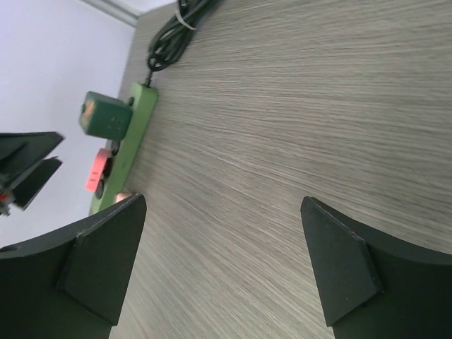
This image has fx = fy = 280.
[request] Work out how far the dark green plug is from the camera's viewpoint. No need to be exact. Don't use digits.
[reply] Sixteen inches.
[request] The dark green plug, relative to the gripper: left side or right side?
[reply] Left.
